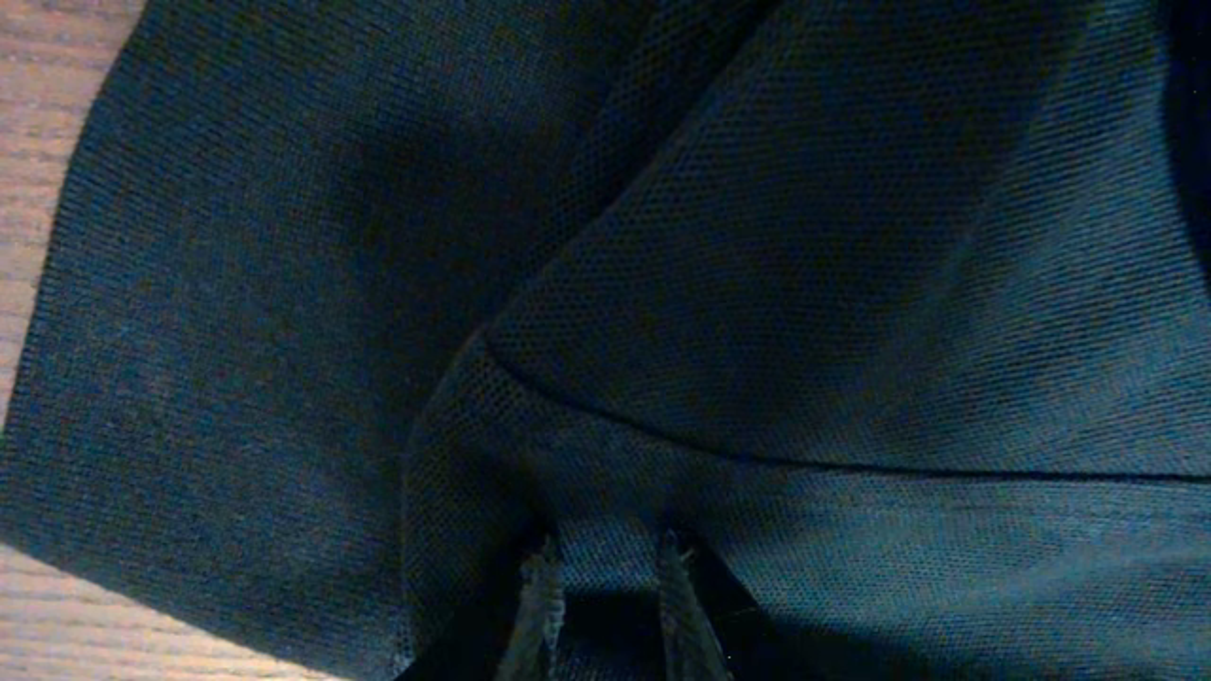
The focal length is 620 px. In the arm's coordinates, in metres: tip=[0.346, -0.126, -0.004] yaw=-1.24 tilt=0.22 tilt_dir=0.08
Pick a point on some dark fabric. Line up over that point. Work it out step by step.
Dark fabric: at (602, 271)
Going straight down, the gripper lands at: (602, 545)
Gap right in the picture ≈ 0.000 m
Gap up in the picture ≈ 0.044 m
Picture right, in the arm's axes = (cos(yaw), sin(yaw)) = (cos(-1.24), sin(-1.24)) = (0.325, -0.946)
Picture up, in the arm's axes = (-sin(yaw), cos(yaw)) = (0.946, 0.325)
Move = gap right · picture right + gap up · picture up = 0.000 · (0.325, -0.946) + 0.044 · (0.946, 0.325) = (0.042, 0.014) m
Target = tip + move = (0.346, -0.126) + (0.042, 0.014) = (0.388, -0.112) m
Distance to move = √(0.042² + 0.014²) = 0.044 m
Lined up before moving (within 0.02 m)? 0.044 ≥ 0.02, so no
